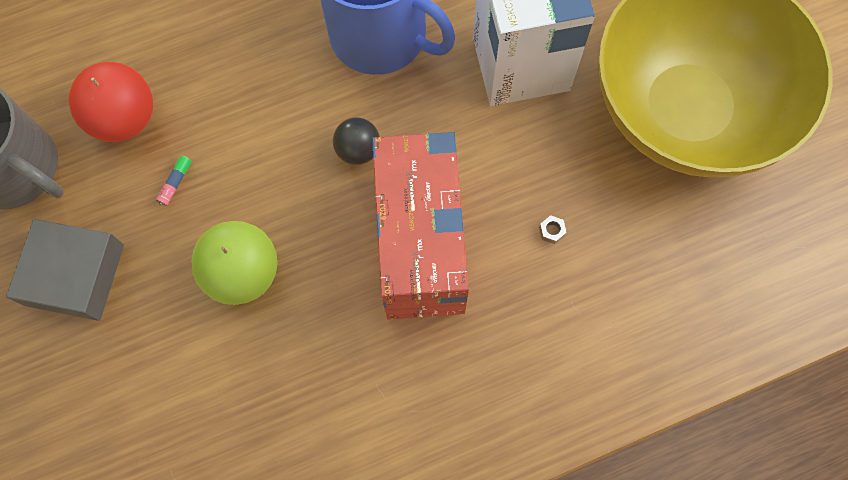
Relative to the camera, the mug at (383, 32) sits at a depth of 684 millimeters.
The camera sees the box at (420, 226) at a depth of 621 millimeters.
The direct distance between the mug at (383, 32) and the box at (420, 226) works out to 173 millimeters.
The camera sees the spot at (494, 70) at a depth of 679 millimeters.
